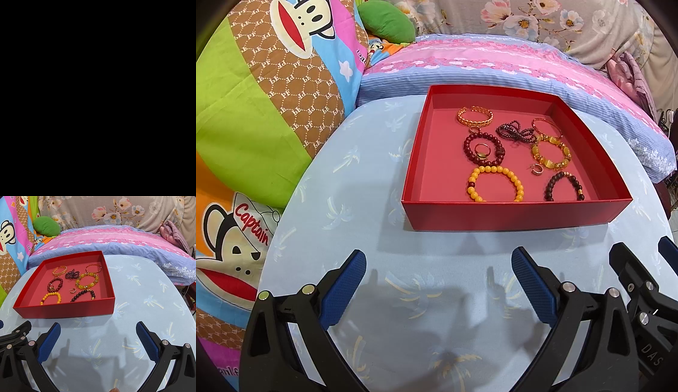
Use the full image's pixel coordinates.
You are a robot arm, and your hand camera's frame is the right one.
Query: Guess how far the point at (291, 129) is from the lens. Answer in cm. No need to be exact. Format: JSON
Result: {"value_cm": 22}
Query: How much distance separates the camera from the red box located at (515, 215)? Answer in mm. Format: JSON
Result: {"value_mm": 142}
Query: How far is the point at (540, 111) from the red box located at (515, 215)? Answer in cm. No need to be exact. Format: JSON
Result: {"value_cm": 27}
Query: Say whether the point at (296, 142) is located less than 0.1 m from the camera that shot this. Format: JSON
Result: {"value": false}
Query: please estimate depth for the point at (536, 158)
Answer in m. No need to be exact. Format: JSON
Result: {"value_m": 0.22}
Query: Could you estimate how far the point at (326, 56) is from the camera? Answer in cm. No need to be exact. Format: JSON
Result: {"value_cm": 25}
